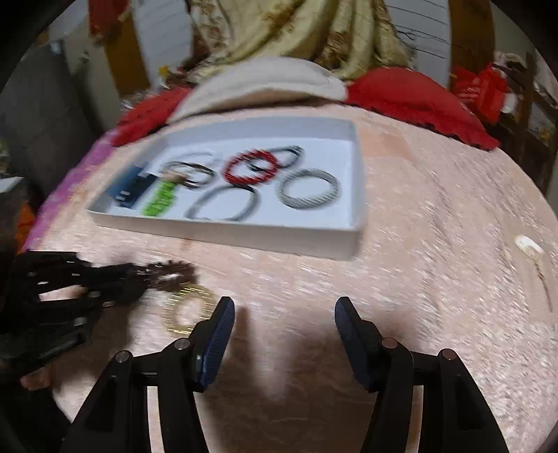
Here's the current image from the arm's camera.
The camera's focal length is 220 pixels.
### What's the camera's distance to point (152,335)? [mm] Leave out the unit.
128

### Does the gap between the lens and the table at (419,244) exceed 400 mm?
No.

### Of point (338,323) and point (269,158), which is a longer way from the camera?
point (269,158)

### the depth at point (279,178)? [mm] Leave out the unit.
218

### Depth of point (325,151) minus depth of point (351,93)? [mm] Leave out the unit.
-146

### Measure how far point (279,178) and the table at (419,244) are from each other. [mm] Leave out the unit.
150

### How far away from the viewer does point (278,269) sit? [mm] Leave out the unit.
153

